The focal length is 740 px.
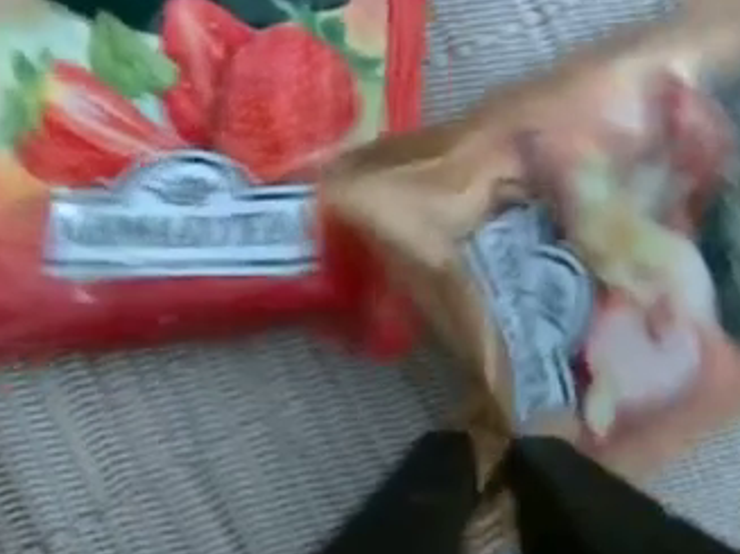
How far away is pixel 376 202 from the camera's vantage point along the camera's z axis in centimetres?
9.6

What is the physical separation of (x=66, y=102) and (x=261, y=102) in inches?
0.93

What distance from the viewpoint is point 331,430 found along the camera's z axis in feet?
0.298

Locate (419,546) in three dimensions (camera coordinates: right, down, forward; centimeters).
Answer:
(0.5, 2.5, 6.6)

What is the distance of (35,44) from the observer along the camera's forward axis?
0.094m

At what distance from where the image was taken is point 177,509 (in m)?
0.085

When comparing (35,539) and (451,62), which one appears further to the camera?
(451,62)

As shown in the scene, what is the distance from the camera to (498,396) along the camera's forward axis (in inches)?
3.72

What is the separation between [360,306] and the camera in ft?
0.315

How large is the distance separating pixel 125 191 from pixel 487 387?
0.052 meters

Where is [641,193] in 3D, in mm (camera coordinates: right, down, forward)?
(39, -12, 104)

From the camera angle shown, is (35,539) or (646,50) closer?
(35,539)

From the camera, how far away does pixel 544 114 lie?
10.2 centimetres

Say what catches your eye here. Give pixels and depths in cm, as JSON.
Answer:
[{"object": "red strawberry sachet", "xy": [175, 118], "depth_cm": 9.5}]

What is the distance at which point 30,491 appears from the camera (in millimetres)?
83

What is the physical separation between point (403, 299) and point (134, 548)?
1.75 inches

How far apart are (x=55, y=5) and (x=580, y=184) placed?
72mm
